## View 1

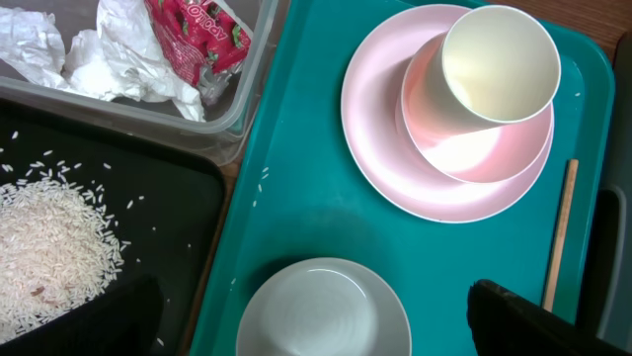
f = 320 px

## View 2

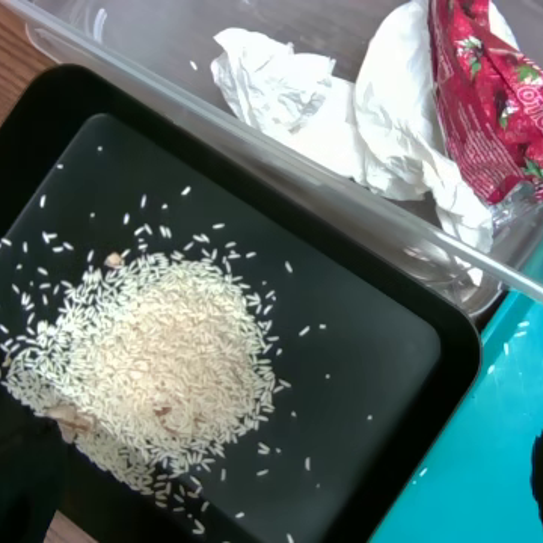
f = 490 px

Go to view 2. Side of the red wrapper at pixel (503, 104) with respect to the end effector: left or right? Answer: right
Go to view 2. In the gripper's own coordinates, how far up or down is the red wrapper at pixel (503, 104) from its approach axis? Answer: up: 44 mm
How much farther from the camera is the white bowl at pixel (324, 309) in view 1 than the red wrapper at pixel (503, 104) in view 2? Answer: 50 mm
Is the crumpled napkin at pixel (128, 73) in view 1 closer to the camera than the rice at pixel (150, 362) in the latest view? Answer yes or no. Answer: yes
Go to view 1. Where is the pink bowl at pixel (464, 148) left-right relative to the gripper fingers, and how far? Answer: right: 129 mm
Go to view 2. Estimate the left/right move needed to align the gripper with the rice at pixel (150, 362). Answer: left: 84 mm
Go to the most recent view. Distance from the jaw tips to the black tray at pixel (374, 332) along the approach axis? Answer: 154 mm
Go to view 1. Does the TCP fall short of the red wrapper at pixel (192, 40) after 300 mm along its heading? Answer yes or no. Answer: no
